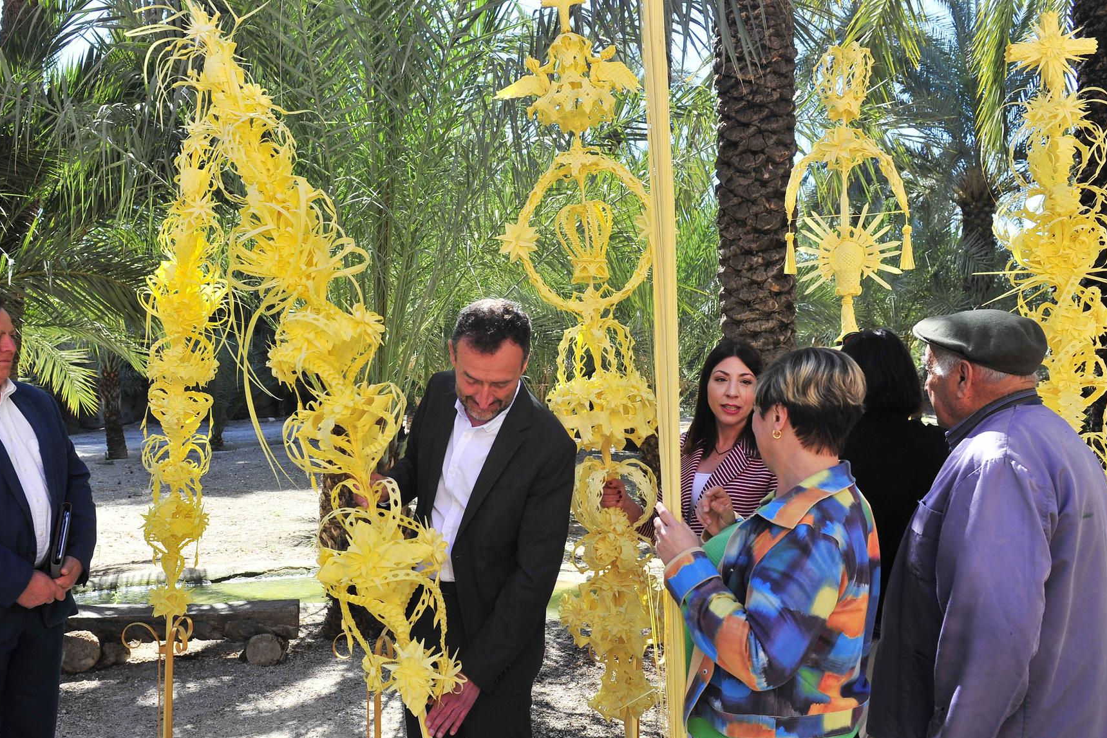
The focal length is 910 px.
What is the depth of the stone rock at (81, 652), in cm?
543.0
